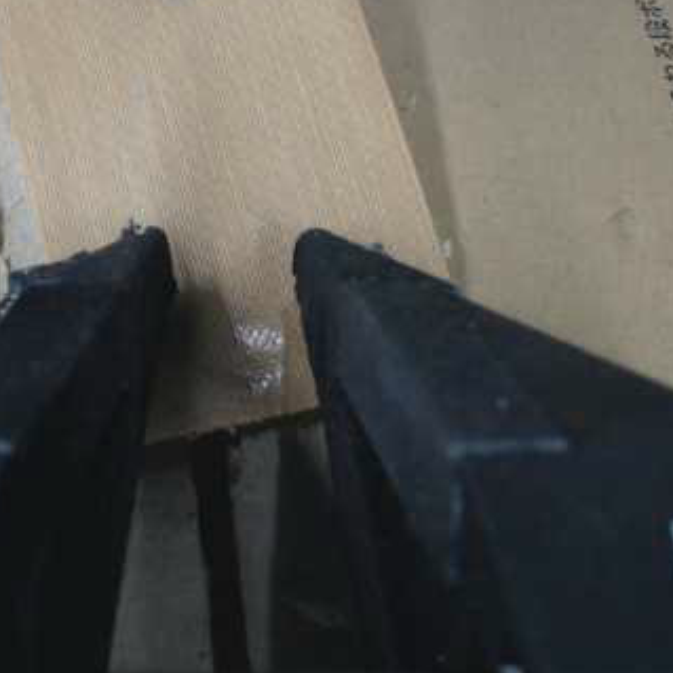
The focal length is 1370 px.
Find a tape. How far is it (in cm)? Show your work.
Location: (182, 62)
Opposite edges: (30, 208), (387, 89)
Size in the image = √((387 - 30)² + (208 - 89)²) = 376 px
True size ≈ 4.9 cm
Distance from the camera = focal length × true size / size in the image = 1370 × 4.9 / 376 = 17.9 cm
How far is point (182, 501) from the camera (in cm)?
16.7
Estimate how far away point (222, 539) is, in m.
0.16
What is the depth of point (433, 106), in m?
0.19
